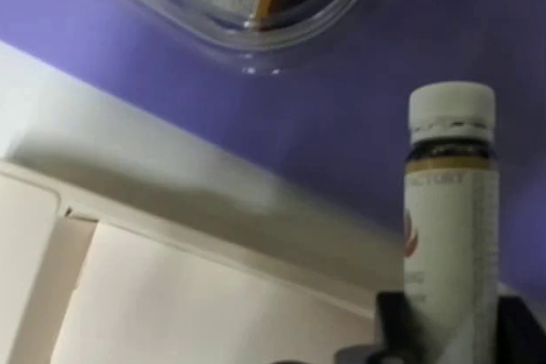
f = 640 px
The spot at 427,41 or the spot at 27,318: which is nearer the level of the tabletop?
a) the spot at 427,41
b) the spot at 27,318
a
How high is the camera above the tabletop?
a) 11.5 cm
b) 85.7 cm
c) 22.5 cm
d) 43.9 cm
c
